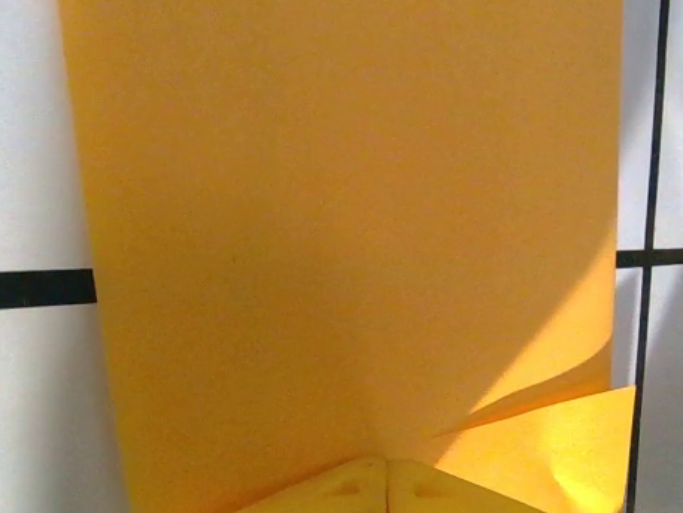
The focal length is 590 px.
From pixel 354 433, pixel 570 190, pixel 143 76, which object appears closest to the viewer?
pixel 143 76

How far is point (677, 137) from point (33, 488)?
14.6 centimetres

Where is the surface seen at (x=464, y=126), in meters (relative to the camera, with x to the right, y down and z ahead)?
(0.020, -0.022, 0.098)

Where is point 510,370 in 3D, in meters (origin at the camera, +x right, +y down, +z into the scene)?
(0.032, 0.021, 0.109)

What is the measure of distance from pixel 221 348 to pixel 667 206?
0.113m

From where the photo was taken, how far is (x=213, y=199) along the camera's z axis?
2.96 inches

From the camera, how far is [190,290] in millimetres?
74

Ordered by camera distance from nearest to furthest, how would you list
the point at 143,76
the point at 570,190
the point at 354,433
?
1. the point at 143,76
2. the point at 354,433
3. the point at 570,190

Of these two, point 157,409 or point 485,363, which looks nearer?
point 157,409

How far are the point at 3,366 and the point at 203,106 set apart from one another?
37mm

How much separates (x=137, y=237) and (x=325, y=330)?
30 millimetres

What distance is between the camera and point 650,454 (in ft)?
0.466

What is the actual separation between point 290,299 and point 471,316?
0.036 meters

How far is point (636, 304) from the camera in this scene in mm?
133

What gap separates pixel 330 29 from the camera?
82 millimetres

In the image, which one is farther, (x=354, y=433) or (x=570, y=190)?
(x=570, y=190)

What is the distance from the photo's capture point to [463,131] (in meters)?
0.098

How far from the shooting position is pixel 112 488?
0.072m

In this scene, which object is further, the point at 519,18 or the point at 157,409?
the point at 519,18

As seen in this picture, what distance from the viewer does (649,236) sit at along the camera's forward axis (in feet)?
0.439

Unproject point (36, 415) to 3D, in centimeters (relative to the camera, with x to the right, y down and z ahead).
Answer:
(-3.4, 1.8, 6.7)

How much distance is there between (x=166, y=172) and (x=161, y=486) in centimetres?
3.9

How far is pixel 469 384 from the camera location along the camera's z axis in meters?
0.103
